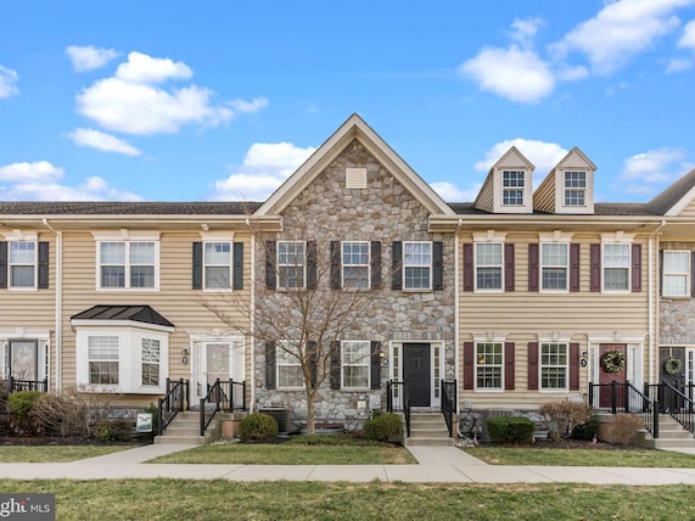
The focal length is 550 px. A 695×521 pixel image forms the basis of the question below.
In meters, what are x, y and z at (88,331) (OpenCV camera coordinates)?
(-7.17, 1.97, 15.46)

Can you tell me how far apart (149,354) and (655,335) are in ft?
48.7

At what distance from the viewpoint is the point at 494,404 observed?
16.0 metres

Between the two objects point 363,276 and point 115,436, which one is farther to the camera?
point 363,276

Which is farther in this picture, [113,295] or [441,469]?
[113,295]

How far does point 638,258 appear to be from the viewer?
16.4 m

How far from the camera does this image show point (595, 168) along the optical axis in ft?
54.9

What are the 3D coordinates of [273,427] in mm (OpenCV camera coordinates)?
(-1890, 4270, 14135)

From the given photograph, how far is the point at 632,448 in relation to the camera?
1300cm

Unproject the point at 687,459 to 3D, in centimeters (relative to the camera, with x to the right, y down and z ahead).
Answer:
(676, 396, 1084)

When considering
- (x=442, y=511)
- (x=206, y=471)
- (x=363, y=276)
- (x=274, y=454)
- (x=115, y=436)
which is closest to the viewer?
(x=442, y=511)

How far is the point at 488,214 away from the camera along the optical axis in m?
16.6

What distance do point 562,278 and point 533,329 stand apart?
180 cm

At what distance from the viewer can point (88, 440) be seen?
13850 mm

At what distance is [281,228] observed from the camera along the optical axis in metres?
16.4

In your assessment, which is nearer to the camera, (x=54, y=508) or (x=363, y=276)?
(x=54, y=508)

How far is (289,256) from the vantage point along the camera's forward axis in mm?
15903

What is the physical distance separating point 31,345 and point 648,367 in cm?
1832

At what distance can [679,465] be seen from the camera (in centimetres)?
1002

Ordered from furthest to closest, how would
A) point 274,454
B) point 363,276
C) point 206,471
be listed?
point 363,276 > point 274,454 > point 206,471

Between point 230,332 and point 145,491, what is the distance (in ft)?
29.4

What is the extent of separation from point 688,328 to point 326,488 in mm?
13885

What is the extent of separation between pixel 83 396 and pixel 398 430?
26.4 feet
